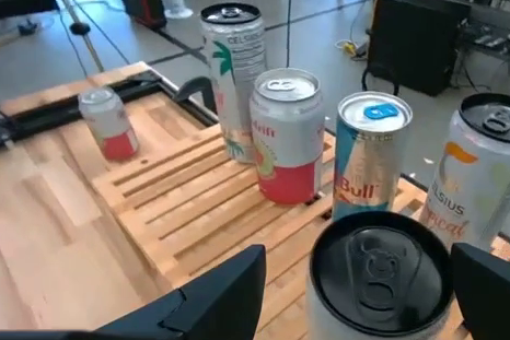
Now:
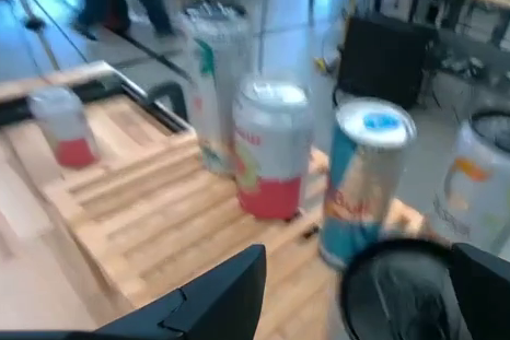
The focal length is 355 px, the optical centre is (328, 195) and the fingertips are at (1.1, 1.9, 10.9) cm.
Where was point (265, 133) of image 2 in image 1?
[278, 126]
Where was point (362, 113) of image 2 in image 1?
[362, 104]
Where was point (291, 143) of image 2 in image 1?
[303, 134]
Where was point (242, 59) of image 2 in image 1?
[259, 56]
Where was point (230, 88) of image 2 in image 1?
[247, 84]
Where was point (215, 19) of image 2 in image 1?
[230, 22]
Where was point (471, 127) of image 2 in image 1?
[460, 114]
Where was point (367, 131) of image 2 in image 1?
[366, 121]
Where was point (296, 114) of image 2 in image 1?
[306, 106]
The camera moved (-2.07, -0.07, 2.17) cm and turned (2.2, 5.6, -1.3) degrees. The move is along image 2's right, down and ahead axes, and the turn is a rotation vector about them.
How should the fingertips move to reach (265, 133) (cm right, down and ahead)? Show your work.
Match in image 1: (278, 126)
Lens distortion: small
Without the rotation = (278, 126) rotated by (-2.2, -5.6, 1.3) degrees = (244, 137)
Disparity in x = 244 − 265 = -21 px
Pixels from centre = 244 − 328 = -84 px
Depth = (focal length × move right − pixels from centre × move ahead) ÷ disparity = (355 × (-2.07) − (-84) × 2.17) ÷ (-21) = (-734.85 − (-182.28)) ÷ (-21) = -552.57 ÷ (-21) = 26.3 cm
Right of the camera = (x − centre x) × depth ÷ focal length = (265 − 328) × 26.3 ÷ 355 = -4.7 cm
Down from the camera = (y − centre y) × depth ÷ focal length = (133 − 195) × 26.3 ÷ 355 = -4.6 cm
From the fingertips = (right, down, depth) − fingertips = (-4.7, -4.6, 26.3) − (1.1, 1.9, 10.9) = (-5.8, -6.5, 15.4) cm
Would the fingertips close on that exact spot? no
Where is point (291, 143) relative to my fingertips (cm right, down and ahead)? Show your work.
Match in image 1: (303, 134)
Lens distortion: small
Without the rotation = (303, 134) rotated by (-2.2, -5.6, 1.3) degrees = (269, 146)
Disparity in x = 269 − 291 = -22 px
Pixels from centre = 269 − 328 = -59 px
Depth = (focal length × move right − pixels from centre × move ahead) ÷ disparity = (355 × (-2.07) − (-59) × 2.17) ÷ (-22) = (-734.85 − (-128.03)) ÷ (-22) = -606.82 ÷ (-22) = 27.6 cm
Right of the camera = (x − centre x) × depth ÷ focal length = (291 − 328) × 27.6 ÷ 355 = -2.9 cm
Down from the camera = (y − centre y) × depth ÷ focal length = (143 − 195) × 27.6 ÷ 355 = -4.0 cm
From the fingertips = (right, down, depth) − fingertips = (-2.9, -4.0, 27.6) − (1.1, 1.9, 10.9) = (-4.0, -5.9, 16.7) cm
Would the fingertips close on that exact spot? no
